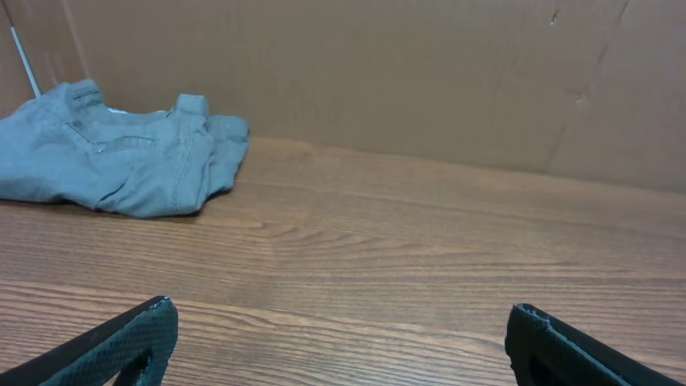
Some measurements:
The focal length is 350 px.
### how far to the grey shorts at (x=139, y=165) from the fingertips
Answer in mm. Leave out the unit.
401

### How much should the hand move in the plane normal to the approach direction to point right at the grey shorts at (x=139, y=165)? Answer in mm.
left: 241 and down: 77

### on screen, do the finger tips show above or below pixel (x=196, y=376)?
above

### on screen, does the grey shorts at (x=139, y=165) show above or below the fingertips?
above

